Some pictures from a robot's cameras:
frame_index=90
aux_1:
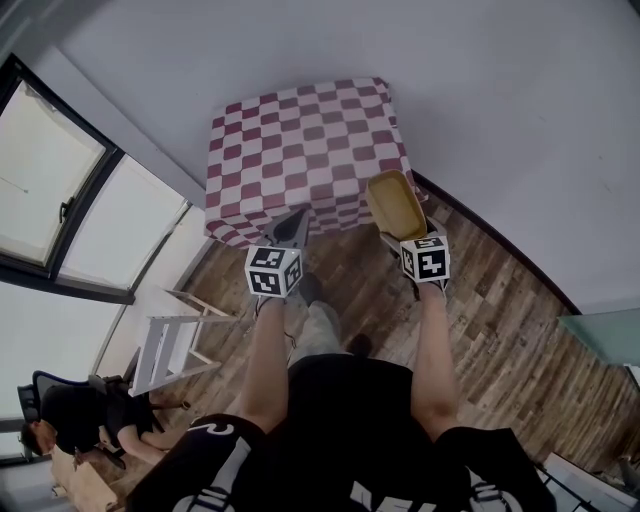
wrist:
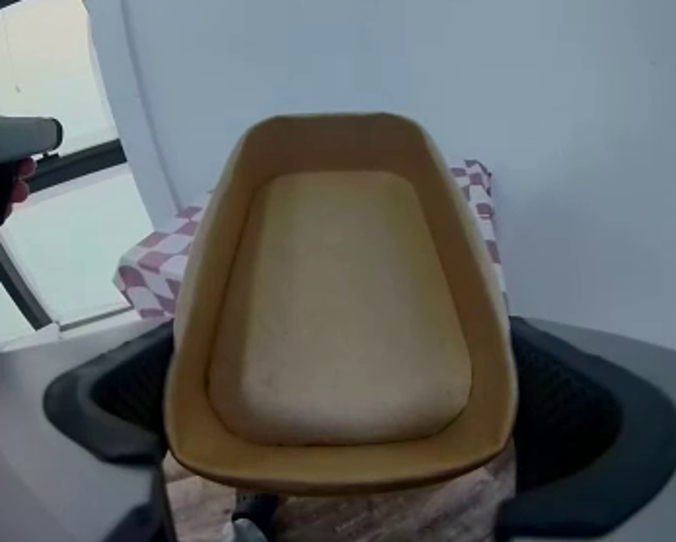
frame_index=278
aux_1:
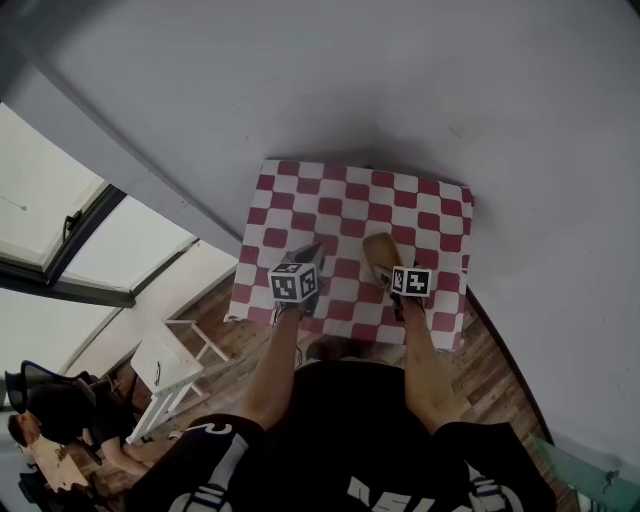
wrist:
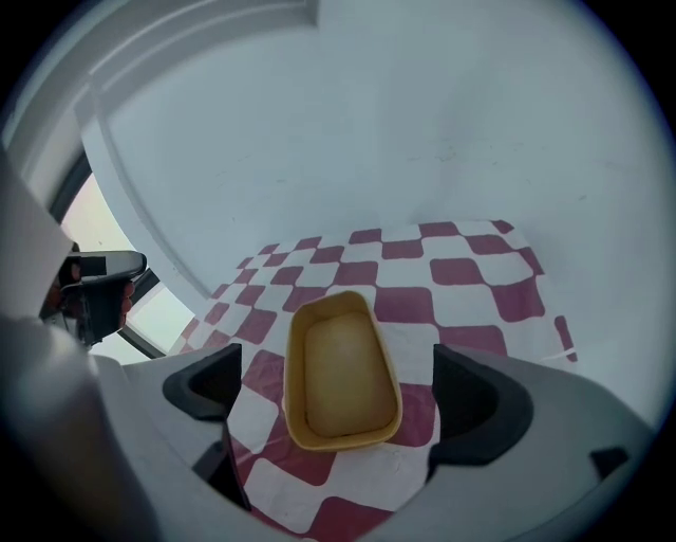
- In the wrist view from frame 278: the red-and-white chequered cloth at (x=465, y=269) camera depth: 22 cm
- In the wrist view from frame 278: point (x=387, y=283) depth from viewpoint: 26 cm
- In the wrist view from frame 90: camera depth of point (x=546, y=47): 44 cm
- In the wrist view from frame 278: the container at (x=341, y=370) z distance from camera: 18 cm
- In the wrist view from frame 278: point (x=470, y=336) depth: 15 cm
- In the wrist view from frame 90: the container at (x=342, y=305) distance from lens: 12 cm
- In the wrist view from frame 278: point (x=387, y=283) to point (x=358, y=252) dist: 12 cm
